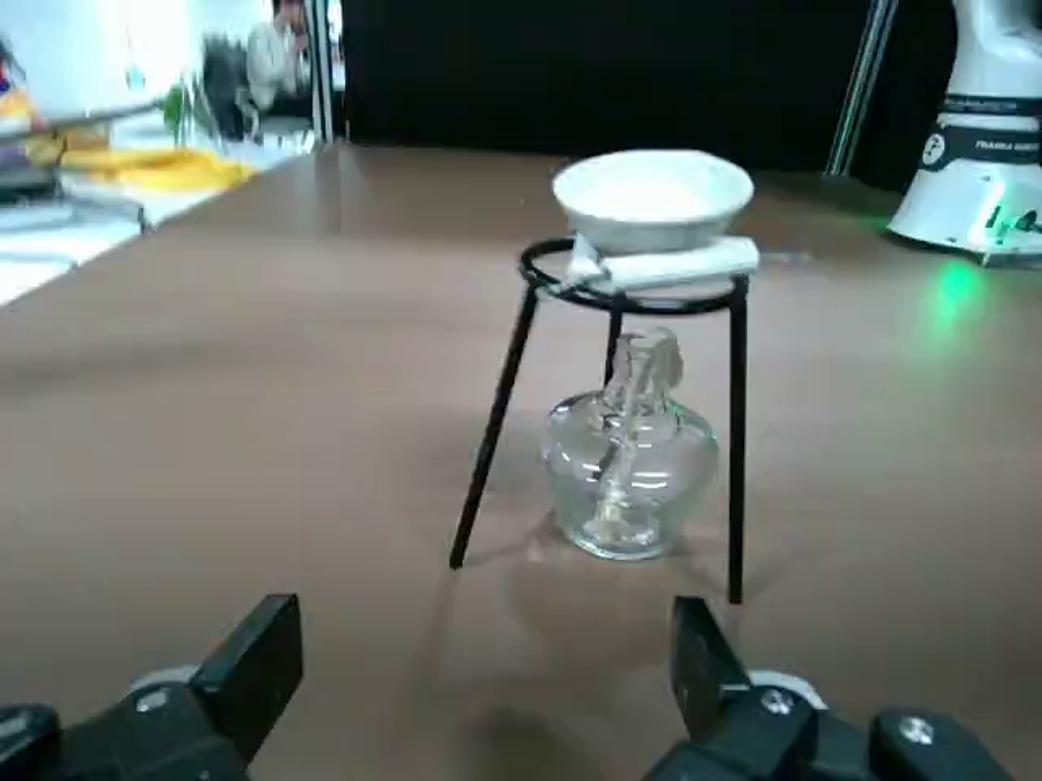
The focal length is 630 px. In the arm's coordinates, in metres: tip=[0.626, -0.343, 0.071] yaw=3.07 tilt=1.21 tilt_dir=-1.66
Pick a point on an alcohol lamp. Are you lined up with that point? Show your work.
Alcohol lamp: at (629, 472)
Spot straight below the gripper: (487, 773)
Error right in the image ≈ 0.051 m
Error up in the image ≈ 0.102 m
Image right, in the arm's axes = (cos(yaw), sin(yaw)) = (cos(3.07), sin(3.07)) = (-0.997, 0.072)
Image up, in the arm's axes = (-sin(yaw), cos(yaw)) = (-0.072, -0.997)
Move = error right * image right + error up * image up = 0.051 * (-0.997, 0.072) + 0.102 * (-0.072, -0.997) = (-0.058, -0.098) m
Target = tip + move = (0.626, -0.343) + (-0.058, -0.098) = (0.568, -0.441) m
Distance to move = sqrt((-0.058)^2 + (-0.098)^2) = 0.114 m
Lined up (within 0.02 m)? 0.114 >= 0.02, so no
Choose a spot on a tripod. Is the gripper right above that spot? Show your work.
Tripod: at (738, 440)
Spot straight below the gripper: (487, 773)
Error right in the image ≈ 0.092 m
Error up in the image ≈ 0.100 m
Image right, in the arm's axes = (cos(yaw), sin(yaw)) = (cos(3.07), sin(3.07)) = (-0.997, 0.072)
Image up, in the arm's axes = (-sin(yaw), cos(yaw)) = (-0.072, -0.997)
Move = error right * image right + error up * image up = 0.092 * (-0.997, 0.072) + 0.100 * (-0.072, -0.997) = (-0.099, -0.093) m
Target = tip + move = (0.626, -0.343) + (-0.099, -0.093) = (0.527, -0.436) m
Distance to move = sqrt((-0.099)^2 + (-0.093)^2) = 0.136 m
Lined up (within 0.02 m)? 0.136 >= 0.02, so no
